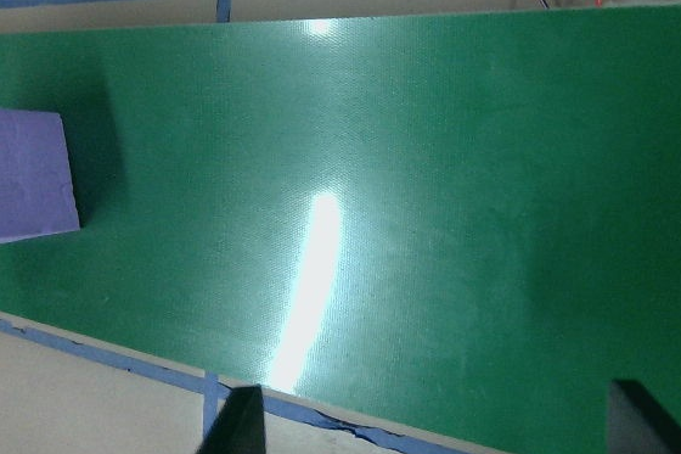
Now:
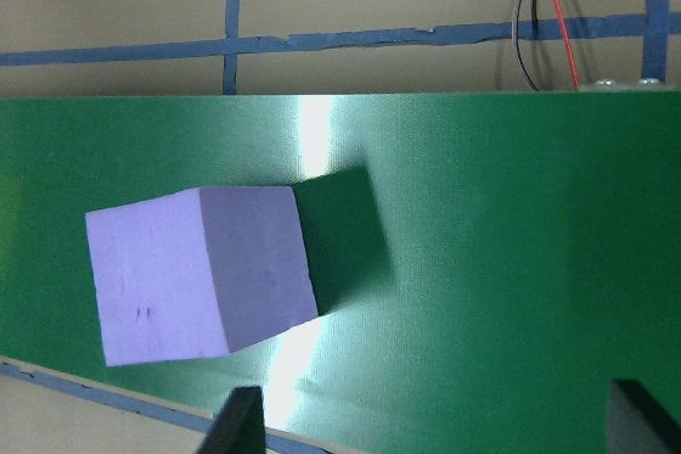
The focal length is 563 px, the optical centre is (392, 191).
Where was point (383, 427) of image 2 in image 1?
[377, 386]
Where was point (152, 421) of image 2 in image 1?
[144, 380]
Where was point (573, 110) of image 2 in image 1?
[598, 29]
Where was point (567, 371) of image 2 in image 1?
[582, 327]
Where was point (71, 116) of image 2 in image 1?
[50, 51]
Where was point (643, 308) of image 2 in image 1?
[672, 256]
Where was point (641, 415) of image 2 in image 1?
on the gripper
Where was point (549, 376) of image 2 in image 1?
[561, 332]
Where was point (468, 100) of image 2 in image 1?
[478, 21]
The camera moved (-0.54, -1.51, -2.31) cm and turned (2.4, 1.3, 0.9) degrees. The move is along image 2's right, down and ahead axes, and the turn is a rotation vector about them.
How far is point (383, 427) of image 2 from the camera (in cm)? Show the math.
In image 1: (377, 386)
Lens distortion: small
With the camera's turn undone = (377, 386) rotated by (-2.4, -1.3, -0.9) degrees = (367, 413)
Shift in x = 367 - 383 = -16 px
Pixels from centre = 367 - 392 = -25 px
Depth = (focal length * move right - pixels from centre * move ahead) / shift = (563 * (-0.54) - (-25) * (-2.31)) / (-16) = (-304.02 - 57.75) / (-16) = -361.77 / (-16) = 22.6 cm
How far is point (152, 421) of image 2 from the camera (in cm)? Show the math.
In image 1: (144, 380)
Lens distortion: small
With the camera's turn undone = (144, 380) rotated by (-2.4, -1.3, -0.9) degrees = (128, 413)
Shift in x = 128 - 152 = -24 px
Pixels from centre = 128 - 392 = -264 px
Depth = (focal length * move right - pixels from centre * move ahead) / shift = (563 * (-0.54) - (-264) * (-2.31)) / (-24) = (-304.02 - 609.84) / (-24) = -913.86 / (-24) = 38.1 cm
